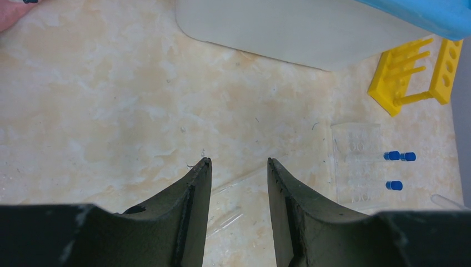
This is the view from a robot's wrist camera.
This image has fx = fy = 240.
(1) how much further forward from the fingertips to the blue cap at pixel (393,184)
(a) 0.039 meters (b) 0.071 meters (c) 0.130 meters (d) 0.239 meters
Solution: b
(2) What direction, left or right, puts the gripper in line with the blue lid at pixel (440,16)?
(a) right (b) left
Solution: a
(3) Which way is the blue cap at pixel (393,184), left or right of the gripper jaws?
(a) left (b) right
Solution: b
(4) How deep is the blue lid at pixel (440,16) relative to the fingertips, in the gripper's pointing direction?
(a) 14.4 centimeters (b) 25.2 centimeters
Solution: a
